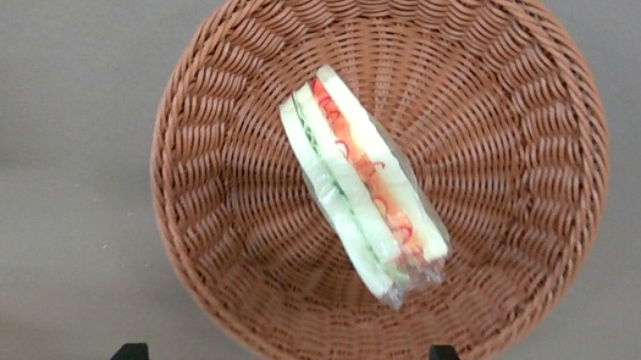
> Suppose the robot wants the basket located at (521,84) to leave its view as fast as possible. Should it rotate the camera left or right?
left
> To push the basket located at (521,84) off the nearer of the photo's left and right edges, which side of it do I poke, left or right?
left
